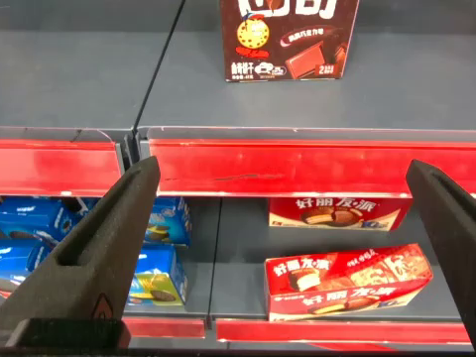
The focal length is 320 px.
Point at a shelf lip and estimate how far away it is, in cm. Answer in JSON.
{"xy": [236, 330], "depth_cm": 51.7}
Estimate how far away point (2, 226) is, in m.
0.470
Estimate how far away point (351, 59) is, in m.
0.265
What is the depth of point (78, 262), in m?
0.078
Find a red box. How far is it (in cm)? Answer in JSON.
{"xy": [333, 283], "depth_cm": 43.6}
